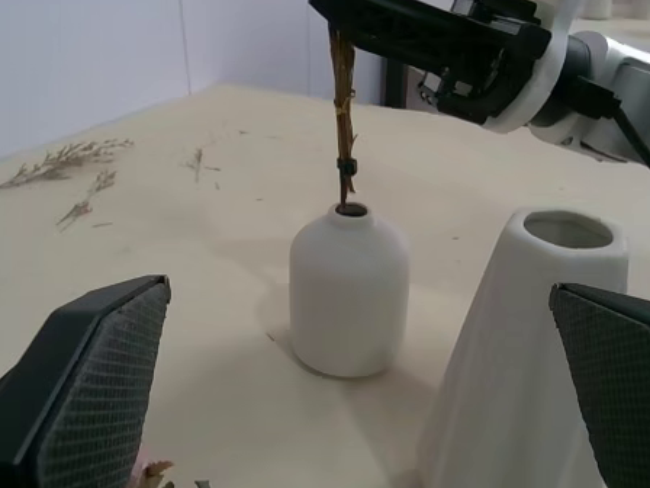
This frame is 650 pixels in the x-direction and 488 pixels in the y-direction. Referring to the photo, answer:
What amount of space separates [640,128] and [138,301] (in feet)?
0.96

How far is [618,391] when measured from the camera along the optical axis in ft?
0.27

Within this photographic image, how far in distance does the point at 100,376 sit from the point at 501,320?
0.17m

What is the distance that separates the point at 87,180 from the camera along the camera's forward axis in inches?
24.03

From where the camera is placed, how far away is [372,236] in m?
0.32

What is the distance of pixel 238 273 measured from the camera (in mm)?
443

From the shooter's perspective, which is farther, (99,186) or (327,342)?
(99,186)

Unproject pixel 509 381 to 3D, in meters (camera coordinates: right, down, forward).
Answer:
(0.068, 0.051, 0.211)

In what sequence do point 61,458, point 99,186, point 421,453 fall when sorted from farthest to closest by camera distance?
1. point 99,186
2. point 421,453
3. point 61,458

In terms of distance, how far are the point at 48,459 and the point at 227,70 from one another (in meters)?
0.94

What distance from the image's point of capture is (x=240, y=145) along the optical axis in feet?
2.35

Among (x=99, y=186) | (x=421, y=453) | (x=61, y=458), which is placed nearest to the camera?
(x=61, y=458)

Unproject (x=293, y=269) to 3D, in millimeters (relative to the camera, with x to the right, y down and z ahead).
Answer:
(-18, 15, 332)

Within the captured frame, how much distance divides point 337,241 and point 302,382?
0.09 meters

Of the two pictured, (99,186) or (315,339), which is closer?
(315,339)

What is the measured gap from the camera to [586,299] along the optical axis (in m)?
0.09

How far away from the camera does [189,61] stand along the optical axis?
87.0 cm

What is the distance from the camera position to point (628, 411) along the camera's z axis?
0.256 ft

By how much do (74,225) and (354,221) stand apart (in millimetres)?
310

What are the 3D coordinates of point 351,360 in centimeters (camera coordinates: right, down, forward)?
(1.5, 6.8, 33.1)

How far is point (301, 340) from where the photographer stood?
342mm

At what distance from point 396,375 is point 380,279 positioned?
6.4 centimetres
